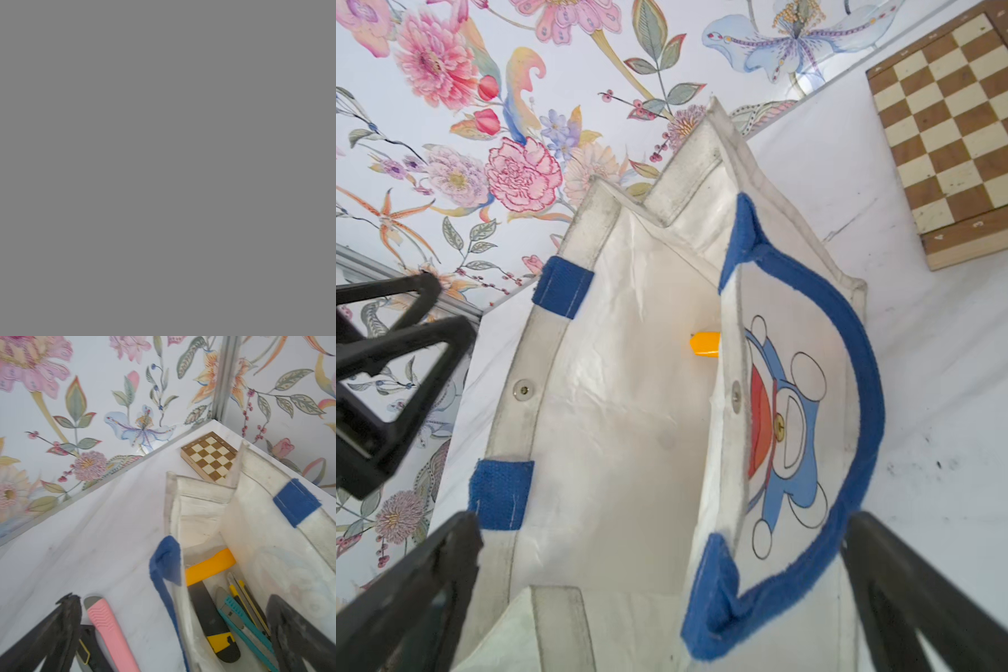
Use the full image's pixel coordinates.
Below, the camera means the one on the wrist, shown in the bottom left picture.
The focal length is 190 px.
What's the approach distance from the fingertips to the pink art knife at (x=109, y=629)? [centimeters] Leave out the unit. 13.0
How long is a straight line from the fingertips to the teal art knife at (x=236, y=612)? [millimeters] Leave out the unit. 285
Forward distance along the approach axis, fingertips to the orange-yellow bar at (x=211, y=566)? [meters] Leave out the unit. 0.201
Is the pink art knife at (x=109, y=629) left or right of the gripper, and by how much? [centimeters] left: 11.1
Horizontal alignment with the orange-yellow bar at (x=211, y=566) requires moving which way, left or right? right
